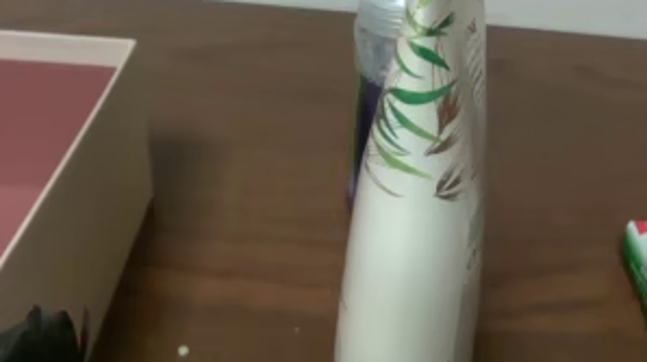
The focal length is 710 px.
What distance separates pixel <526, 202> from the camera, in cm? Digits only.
40.2
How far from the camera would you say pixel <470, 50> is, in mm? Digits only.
188
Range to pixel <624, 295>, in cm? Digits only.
34.3
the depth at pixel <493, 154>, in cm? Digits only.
44.1
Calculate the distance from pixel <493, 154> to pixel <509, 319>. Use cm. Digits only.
13.8
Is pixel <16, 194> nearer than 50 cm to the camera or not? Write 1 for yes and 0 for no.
1
